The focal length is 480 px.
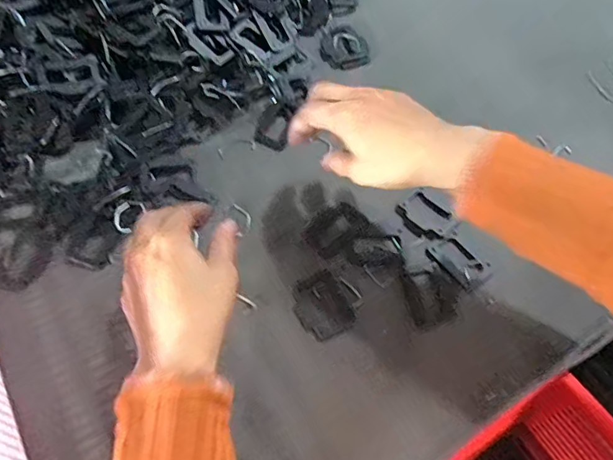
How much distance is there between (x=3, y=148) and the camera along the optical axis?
463 mm

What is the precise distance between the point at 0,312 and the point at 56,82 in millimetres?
218

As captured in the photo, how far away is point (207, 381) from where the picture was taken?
0.269m

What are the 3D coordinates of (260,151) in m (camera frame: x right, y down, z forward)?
(-0.044, -0.075, 0.459)

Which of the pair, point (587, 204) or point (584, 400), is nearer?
point (587, 204)

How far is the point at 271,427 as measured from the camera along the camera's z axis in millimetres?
342

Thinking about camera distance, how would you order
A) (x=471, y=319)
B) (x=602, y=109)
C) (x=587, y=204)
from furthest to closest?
(x=602, y=109) > (x=471, y=319) > (x=587, y=204)

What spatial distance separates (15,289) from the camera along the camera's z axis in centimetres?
40.7

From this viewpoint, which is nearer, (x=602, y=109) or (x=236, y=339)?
(x=236, y=339)

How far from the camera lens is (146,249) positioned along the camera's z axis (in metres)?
0.309

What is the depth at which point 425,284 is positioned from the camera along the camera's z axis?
0.385 metres

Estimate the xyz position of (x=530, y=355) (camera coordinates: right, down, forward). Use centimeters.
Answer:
(17.0, 9.5, 35.2)

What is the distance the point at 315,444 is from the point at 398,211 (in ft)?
0.659

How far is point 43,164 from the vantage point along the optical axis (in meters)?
0.466

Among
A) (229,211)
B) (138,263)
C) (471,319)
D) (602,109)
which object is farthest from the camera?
(602,109)

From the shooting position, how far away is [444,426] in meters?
0.337

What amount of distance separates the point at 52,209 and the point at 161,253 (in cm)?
19.9

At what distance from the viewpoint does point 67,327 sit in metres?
0.389

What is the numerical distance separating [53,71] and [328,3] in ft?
0.960

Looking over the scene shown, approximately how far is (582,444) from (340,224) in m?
0.280

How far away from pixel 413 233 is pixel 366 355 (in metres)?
0.113

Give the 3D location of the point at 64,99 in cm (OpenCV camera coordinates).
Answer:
(-23.0, -12.4, 46.7)

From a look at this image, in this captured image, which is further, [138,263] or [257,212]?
[257,212]
